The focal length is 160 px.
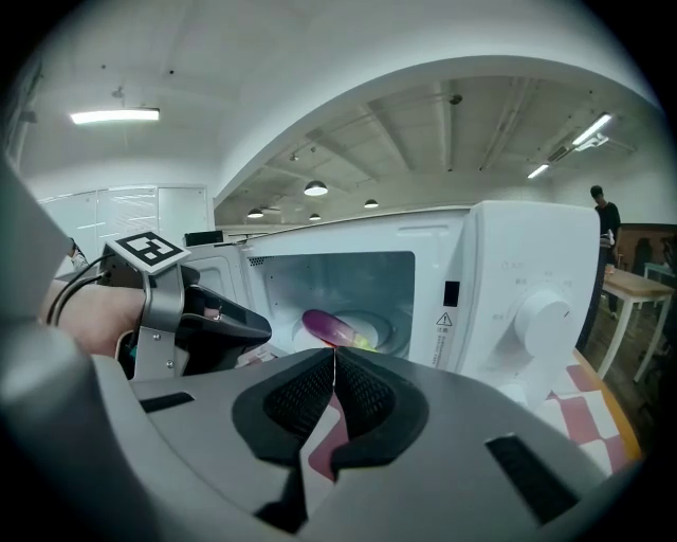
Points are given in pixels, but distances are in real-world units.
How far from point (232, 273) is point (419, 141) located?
15.173 feet

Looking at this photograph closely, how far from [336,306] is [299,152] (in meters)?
3.978

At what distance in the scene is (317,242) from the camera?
0.587 feet

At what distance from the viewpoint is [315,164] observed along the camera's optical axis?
3789 millimetres

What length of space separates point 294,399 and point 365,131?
4115mm

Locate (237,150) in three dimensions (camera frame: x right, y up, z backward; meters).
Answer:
(-1.529, 1.802, -1.881)

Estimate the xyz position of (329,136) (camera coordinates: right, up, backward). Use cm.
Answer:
(-16.9, 289.5, -290.4)

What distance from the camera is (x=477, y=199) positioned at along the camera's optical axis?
11.845ft

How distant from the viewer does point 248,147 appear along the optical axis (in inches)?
66.34

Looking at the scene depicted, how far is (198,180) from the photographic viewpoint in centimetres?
222.8

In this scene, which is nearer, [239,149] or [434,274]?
[434,274]

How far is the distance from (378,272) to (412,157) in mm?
4929

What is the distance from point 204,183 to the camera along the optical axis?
2338mm

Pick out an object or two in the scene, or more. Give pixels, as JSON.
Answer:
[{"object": "white microwave", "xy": [509, 276]}, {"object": "person", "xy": [604, 216]}, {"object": "purple eggplant", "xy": [330, 328]}, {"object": "white plate", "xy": [370, 324]}]

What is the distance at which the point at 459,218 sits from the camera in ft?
0.331

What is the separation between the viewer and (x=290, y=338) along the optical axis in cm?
31.0

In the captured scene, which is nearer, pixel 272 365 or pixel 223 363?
pixel 272 365

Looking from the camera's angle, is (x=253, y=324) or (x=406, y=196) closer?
(x=253, y=324)
